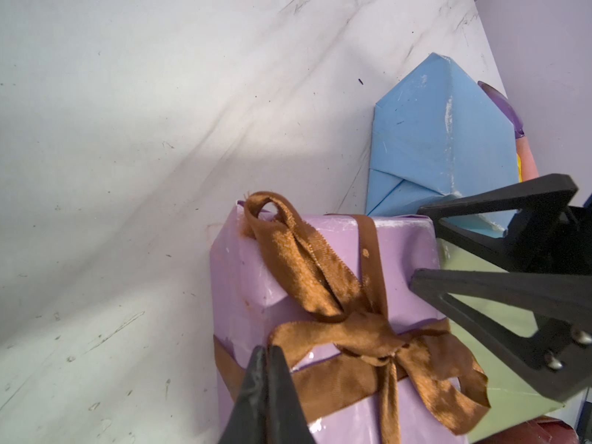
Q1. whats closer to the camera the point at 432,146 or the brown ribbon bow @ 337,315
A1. the brown ribbon bow @ 337,315

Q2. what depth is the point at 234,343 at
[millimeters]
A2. 123 mm

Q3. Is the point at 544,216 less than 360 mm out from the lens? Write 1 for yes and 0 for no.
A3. 1

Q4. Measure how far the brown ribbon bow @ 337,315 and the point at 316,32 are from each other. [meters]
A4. 0.270 m

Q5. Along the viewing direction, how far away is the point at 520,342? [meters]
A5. 0.144 m

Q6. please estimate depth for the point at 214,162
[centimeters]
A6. 17.9 cm

